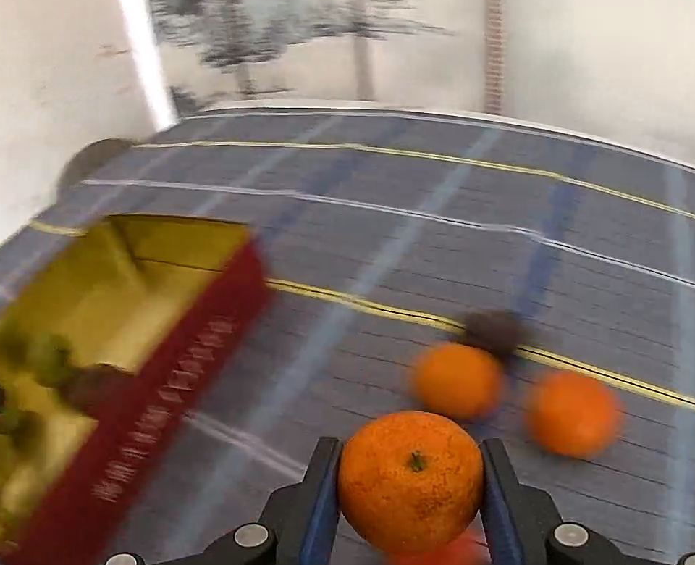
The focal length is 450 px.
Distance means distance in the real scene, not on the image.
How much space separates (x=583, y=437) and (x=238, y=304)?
0.198 metres

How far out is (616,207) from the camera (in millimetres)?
319

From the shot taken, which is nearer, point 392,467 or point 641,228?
point 392,467

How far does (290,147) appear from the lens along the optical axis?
19.61 inches

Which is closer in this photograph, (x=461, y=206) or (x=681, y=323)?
(x=681, y=323)

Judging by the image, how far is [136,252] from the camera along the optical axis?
0.350 metres

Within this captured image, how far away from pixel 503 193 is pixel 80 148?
1.744 meters

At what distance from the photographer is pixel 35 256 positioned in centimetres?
43.6

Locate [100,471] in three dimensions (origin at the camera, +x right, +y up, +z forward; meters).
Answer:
(-0.119, -0.082, 0.171)

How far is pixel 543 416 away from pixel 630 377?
2.92 inches

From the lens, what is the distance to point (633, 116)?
2.110ft

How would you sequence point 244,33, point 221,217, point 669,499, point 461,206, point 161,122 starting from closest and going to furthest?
1. point 669,499
2. point 461,206
3. point 221,217
4. point 244,33
5. point 161,122

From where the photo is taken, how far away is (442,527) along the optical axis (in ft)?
0.287

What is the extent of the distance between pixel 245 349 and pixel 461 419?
13.4 cm

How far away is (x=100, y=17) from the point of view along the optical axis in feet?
4.457

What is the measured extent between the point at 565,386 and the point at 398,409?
0.265ft

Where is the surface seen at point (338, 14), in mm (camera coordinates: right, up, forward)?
(-49, 746, 1076)

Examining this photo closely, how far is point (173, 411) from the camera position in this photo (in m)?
0.217

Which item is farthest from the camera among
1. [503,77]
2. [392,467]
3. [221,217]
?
[503,77]

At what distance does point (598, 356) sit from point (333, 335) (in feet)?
0.491

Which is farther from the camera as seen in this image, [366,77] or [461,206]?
[366,77]

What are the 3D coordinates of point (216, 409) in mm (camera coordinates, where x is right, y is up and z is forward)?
(-72, -66, 226)

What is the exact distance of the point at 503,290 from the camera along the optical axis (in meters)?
0.260
